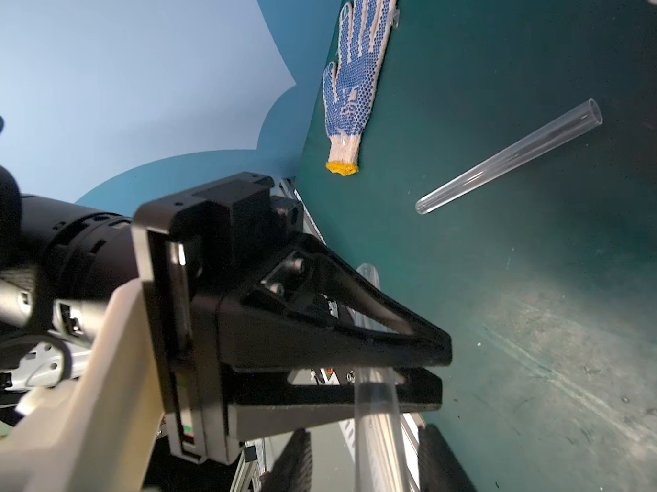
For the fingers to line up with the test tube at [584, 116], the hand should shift one hundred thirty-five millimetres to the right.
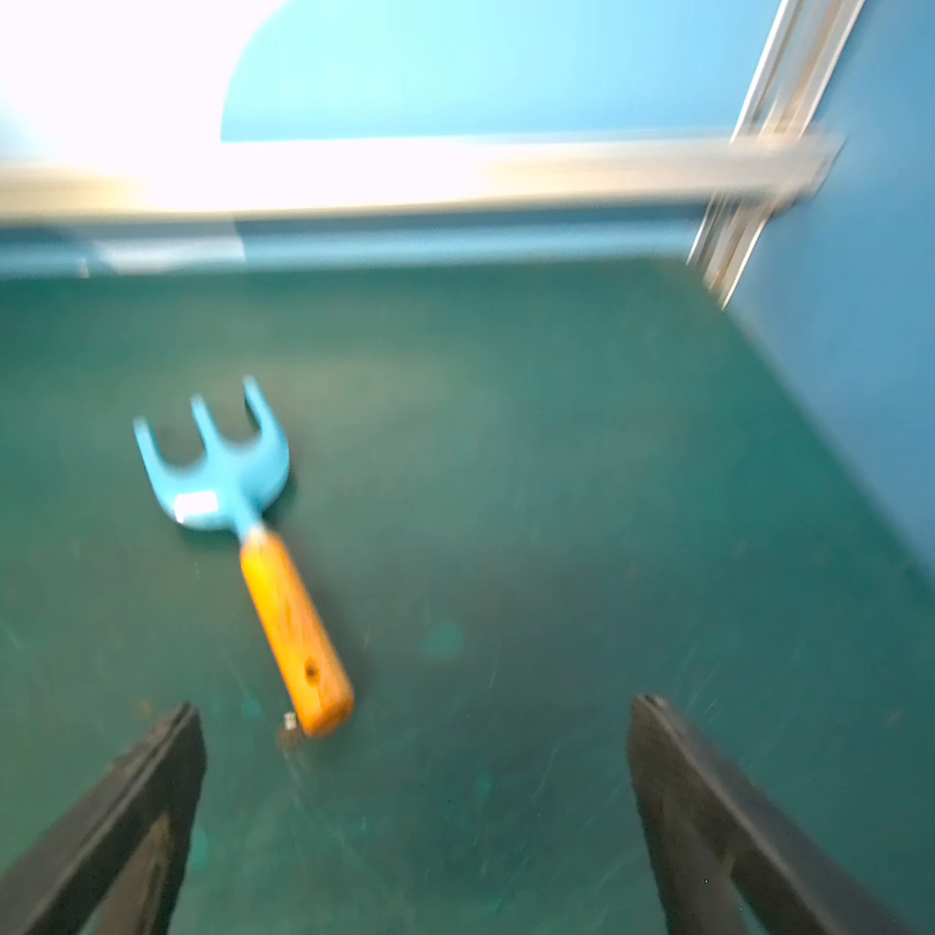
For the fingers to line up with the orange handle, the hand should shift forty-two millimetres to the left.
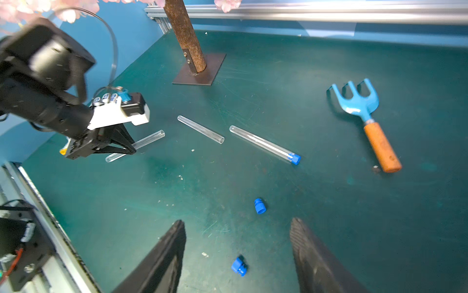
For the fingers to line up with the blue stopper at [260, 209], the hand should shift forty-two millimetres to the right.
